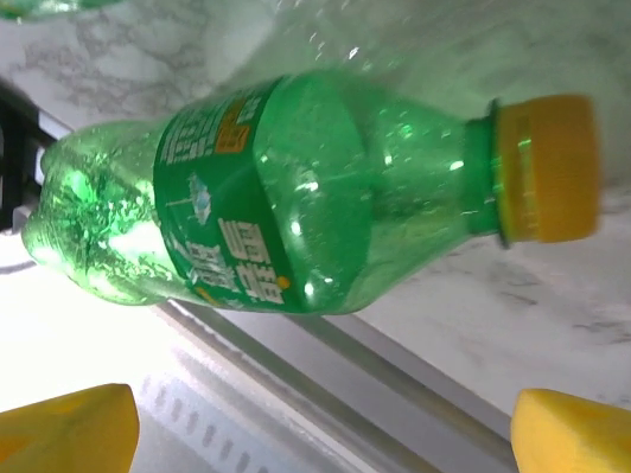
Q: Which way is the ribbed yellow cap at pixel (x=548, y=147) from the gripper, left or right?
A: right
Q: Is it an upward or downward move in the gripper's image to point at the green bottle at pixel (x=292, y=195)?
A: up
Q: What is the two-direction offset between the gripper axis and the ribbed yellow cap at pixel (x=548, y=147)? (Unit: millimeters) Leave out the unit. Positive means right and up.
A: (41, 50)
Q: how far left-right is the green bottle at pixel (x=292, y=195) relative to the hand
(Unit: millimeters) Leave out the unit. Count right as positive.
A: -7
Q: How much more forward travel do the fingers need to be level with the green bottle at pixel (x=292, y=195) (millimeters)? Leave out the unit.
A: 23
